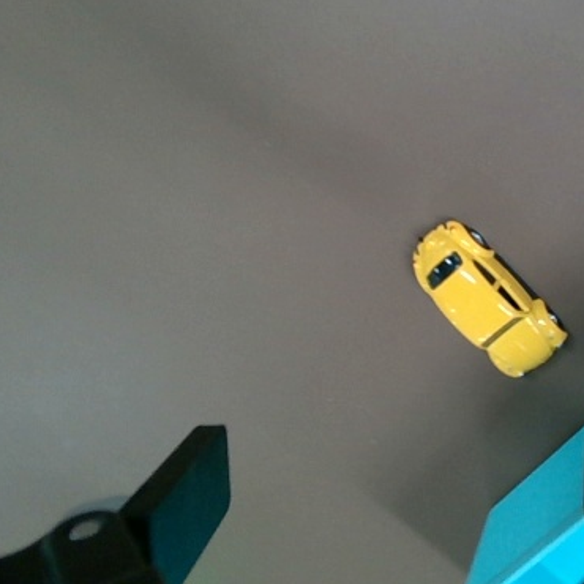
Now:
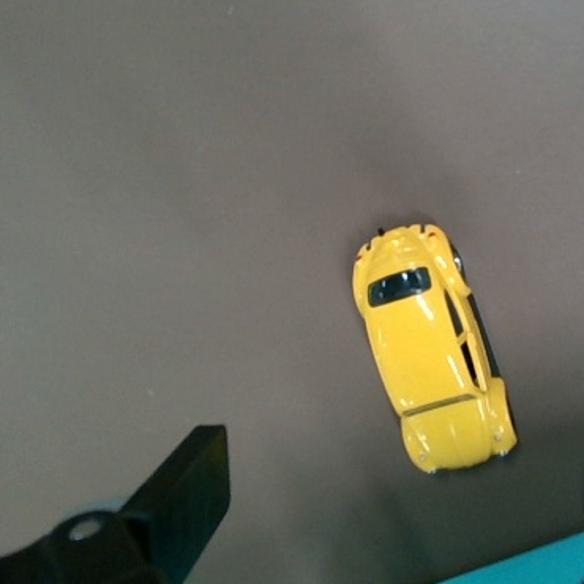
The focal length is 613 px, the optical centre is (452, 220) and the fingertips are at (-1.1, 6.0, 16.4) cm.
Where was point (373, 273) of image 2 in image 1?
[426, 268]
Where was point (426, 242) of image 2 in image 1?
[450, 234]
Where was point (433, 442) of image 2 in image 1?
[511, 357]
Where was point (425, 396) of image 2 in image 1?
[491, 330]
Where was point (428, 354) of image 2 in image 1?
[482, 303]
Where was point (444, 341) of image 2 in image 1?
[486, 292]
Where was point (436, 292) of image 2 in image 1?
[468, 264]
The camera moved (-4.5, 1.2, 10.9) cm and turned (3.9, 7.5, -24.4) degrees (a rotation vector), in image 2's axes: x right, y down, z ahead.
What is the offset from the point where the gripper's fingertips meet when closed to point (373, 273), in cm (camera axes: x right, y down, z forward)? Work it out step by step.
Same point in image 1: (426, 268)
Lens distortion: small
Without the rotation = (426, 268) rotated by (-3.9, -7.5, 24.4) degrees = (320, 278)
Parallax in x = 320 - 373 = -53 px
Pixels from centre = 320 - 452 = -132 px
Depth = (focal length * move right - pixels from centre * move ahead) / parallax = (613 * (-4.5) - (-132) * 10.9) / (-53) = (-2758.5 - (-1438.8)) / (-53) = -1319.7 / (-53) = 24.9 cm
Right of the camera = (x - centre x) * depth / focal length = (373 - 452) * 24.9 / 613 = -3.2 cm
Down from the camera = (y - centre y) * depth / focal length = (273 - 220) * 24.9 / 613 = 2.2 cm
Offset = (right, down, depth) - fingertips = (-3.2, 2.2, 24.9) - (-1.1, 6.0, 16.4) = (-2.1, -3.8, 8.5) cm
Between the fingers? no
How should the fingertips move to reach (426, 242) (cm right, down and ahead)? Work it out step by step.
Same point in image 1: (450, 234)
Lens distortion: small
Without the rotation = (450, 234) rotated by (-3.9, -7.5, 24.4) degrees = (357, 256)
Parallax in x = 357 - 426 = -69 px
Pixels from centre = 357 - 452 = -95 px
Depth = (focal length * move right - pixels from centre * move ahead) / parallax = (613 * (-4.5) - (-95) * 10.9) / (-69) = (-2758.5 - (-1035.5)) / (-69) = -1723 / (-69) = 25.0 cm
Right of the camera = (x - centre x) * depth / focal length = (426 - 452) * 25.0 / 613 = -1.1 cm
Down from the camera = (y - centre y) * depth / focal length = (242 - 220) * 25.0 / 613 = 0.9 cm
Offset = (right, down, depth) - fingertips = (-1.1, 0.9, 25.0) - (-1.1, 6.0, 16.4) = (0.0, -5.1, 8.6) cm
Between the fingers? no
